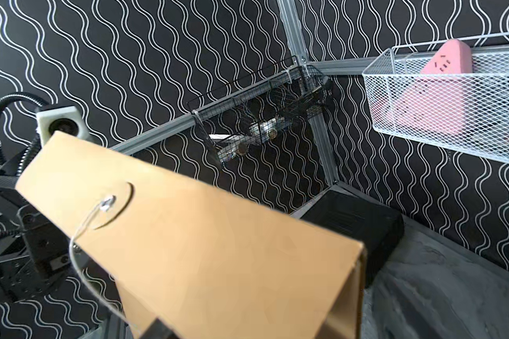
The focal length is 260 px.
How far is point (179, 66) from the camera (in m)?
0.687
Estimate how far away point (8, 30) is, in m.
0.516
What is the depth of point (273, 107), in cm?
83.2
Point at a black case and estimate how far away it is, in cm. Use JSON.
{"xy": [358, 218], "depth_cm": 66.1}
